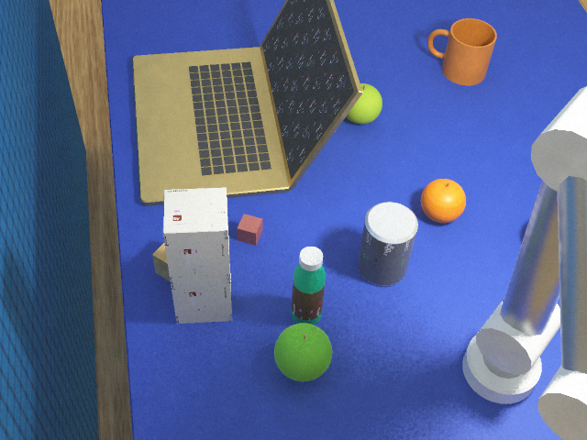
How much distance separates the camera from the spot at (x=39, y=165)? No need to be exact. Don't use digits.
one hundred fifty-three centimetres
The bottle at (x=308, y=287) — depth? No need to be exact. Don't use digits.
one hundred three centimetres
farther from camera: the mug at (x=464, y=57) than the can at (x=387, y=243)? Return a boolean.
true
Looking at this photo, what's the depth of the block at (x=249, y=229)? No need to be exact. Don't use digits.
one hundred seventeen centimetres
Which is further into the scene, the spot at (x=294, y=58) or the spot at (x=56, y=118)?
the spot at (x=56, y=118)
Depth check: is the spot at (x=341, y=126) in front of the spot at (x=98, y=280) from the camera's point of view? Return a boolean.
true
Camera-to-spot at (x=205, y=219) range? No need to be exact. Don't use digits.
ninety-five centimetres
